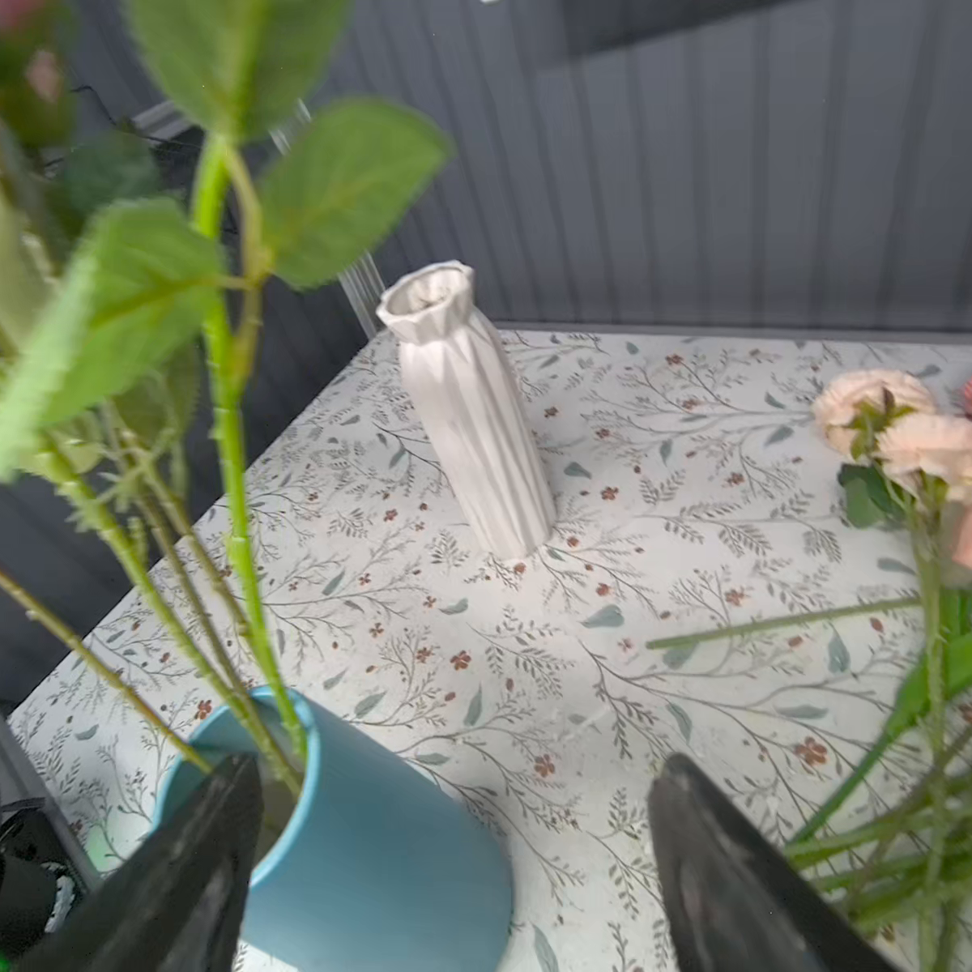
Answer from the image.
Q: Would a line sliding down from the top of the photo reach the white ribbed vase at (474, 422) before the blue vase at (381, 841)?
A: yes
Q: Applying a synthetic depth-of-field filter focused right near the lens, which would lose less detail, the blue vase at (381, 841) or the white ribbed vase at (474, 422)?
A: the blue vase
Q: Does `assert z(the blue vase at (381, 841)) <= z(the white ribbed vase at (474, 422))` pass, with z the distance along the camera's optical axis?
A: yes
Q: Sweeping upward from the bottom border of the picture, would the blue vase at (381, 841) be reached after the white ribbed vase at (474, 422)?
A: no
